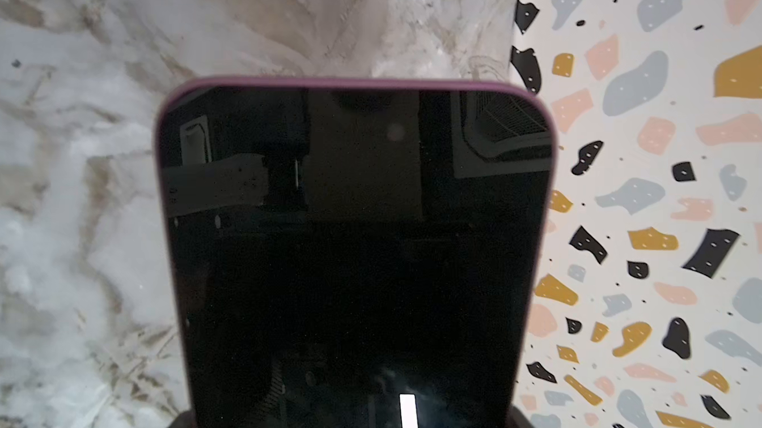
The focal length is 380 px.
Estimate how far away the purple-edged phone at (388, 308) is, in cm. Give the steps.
True size ~ 6.8 cm
Edges: (178, 308), (526, 308)
Size in the image = 526 - 178 = 348 px
Distance = focal length * true size / size in the image = 380 * 6.8 / 348 = 7.4 cm
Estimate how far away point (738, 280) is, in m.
0.36
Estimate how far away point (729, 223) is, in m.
0.34
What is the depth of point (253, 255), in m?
0.07
